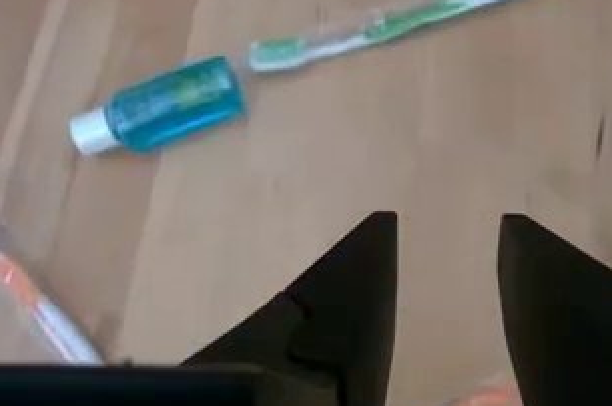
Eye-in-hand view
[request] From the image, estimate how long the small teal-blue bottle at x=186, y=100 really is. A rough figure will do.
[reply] 9cm end to end.
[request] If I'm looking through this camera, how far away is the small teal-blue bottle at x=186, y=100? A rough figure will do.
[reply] About 35cm from the camera.
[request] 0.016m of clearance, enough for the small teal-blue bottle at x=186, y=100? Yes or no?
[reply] No
